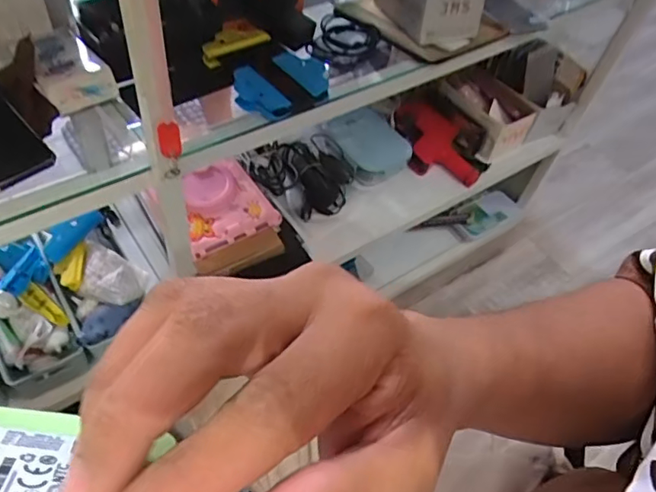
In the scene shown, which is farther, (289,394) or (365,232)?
(365,232)

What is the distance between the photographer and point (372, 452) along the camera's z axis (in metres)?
0.158

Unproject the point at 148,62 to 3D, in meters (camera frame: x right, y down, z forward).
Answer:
(-0.157, -0.160, 0.467)

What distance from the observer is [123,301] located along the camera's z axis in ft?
2.440

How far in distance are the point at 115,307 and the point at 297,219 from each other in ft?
1.185

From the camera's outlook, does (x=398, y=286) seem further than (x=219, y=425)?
Yes

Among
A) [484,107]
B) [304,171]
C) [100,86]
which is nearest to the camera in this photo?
[100,86]

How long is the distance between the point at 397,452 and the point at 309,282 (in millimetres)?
56

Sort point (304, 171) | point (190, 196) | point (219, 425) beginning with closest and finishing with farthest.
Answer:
1. point (219, 425)
2. point (190, 196)
3. point (304, 171)

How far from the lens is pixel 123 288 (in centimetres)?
74.9

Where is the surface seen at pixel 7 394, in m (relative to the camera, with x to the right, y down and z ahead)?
(-0.411, 0.191, 0.677)

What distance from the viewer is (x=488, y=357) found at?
0.250 m

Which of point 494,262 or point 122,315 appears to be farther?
point 494,262

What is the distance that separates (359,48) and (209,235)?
1.208 ft

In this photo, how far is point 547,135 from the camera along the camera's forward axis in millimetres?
1195

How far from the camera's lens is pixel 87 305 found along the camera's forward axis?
2.473 ft

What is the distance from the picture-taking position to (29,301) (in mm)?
731

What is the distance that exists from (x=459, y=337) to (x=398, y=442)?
0.099 metres

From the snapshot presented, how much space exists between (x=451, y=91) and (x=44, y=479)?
1.073 meters

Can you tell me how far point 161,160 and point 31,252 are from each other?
30.4 centimetres

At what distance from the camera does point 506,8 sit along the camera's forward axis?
0.875 m

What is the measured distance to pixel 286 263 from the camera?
0.923 metres

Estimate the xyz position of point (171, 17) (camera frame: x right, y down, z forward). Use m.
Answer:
(-0.201, -0.295, 0.692)
